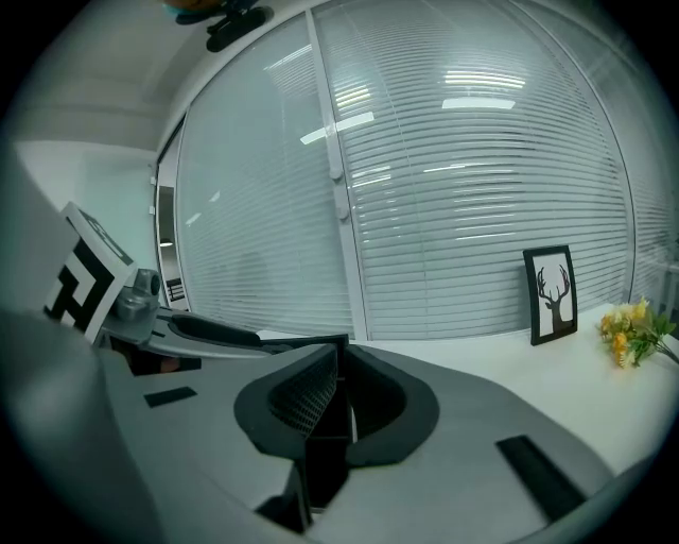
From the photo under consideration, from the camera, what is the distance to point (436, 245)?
0.335 metres

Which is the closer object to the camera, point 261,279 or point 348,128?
point 348,128

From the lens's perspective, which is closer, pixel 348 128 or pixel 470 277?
pixel 470 277

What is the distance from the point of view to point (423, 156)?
31.0 centimetres

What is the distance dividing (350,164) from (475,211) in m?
0.325

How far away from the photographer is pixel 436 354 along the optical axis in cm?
30.1

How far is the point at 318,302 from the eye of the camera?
0.467 m

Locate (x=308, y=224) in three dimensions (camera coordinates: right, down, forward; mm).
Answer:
(-89, -126, 442)

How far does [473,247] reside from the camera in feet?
0.998

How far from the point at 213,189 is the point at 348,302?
77.9 cm

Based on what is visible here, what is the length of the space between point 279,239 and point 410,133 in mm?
472

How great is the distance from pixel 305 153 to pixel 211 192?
1.759ft

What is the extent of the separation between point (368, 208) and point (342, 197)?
0.232ft

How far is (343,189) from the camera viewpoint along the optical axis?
1.169ft

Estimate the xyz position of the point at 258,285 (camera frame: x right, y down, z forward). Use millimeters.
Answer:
(-301, 60, 555)

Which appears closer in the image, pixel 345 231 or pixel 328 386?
pixel 328 386

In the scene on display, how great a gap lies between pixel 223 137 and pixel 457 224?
99.6 centimetres

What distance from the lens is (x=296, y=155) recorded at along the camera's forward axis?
420 millimetres

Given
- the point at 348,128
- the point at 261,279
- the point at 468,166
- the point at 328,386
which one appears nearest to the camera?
the point at 328,386

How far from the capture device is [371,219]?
14.88 inches

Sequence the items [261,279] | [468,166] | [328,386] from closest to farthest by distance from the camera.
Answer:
1. [328,386]
2. [468,166]
3. [261,279]

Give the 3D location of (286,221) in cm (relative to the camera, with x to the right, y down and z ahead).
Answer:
(-16.1, -14.5, 46.6)

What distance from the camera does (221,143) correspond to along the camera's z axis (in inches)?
21.29
